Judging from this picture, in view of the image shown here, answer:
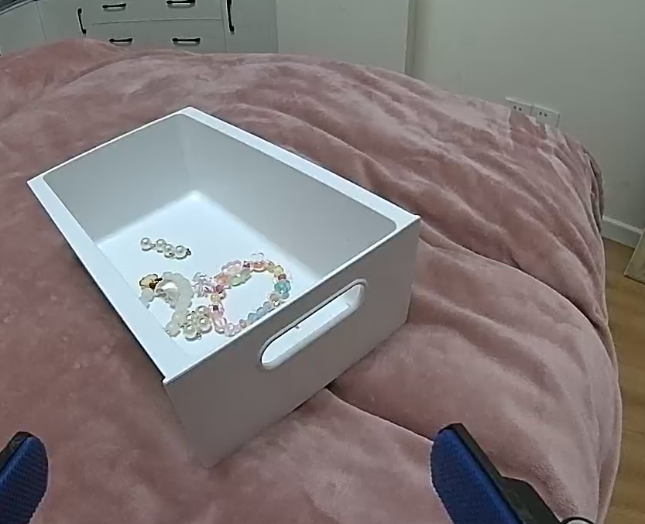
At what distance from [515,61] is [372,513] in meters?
1.291

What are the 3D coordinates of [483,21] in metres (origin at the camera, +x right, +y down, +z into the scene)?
(0.465, -0.656, 1.139)

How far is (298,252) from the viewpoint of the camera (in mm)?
413

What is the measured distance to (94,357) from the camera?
336mm

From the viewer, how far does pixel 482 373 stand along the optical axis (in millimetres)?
306

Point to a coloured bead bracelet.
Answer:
(253,284)

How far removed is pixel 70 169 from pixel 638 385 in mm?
1288

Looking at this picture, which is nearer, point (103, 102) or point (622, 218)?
point (103, 102)

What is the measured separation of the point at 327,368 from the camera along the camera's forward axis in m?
0.314

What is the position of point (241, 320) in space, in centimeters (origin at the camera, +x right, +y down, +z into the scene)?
(-6.4, 4.6, 37.3)

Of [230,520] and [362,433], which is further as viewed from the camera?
[362,433]

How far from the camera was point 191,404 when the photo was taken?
23.4cm

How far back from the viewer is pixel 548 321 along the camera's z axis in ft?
1.121

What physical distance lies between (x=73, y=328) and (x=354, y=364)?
0.770ft

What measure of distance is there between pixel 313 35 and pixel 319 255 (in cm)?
107.2

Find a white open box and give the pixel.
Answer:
(342, 245)

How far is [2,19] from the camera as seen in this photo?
1632mm

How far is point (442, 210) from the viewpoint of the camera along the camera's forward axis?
18.16 inches

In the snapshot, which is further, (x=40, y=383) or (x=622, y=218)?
(x=622, y=218)
